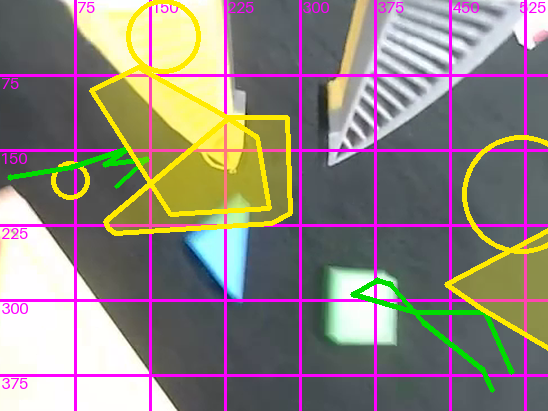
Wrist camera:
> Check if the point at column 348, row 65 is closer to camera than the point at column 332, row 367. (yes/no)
Yes
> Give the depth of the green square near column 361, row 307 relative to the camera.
10.6 inches
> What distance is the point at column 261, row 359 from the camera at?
10.0 inches
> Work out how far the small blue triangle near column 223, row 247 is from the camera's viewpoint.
9.6 inches
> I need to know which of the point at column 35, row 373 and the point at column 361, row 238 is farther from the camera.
The point at column 361, row 238
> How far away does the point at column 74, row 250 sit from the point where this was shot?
8.8 inches
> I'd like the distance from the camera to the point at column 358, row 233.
11.0 inches
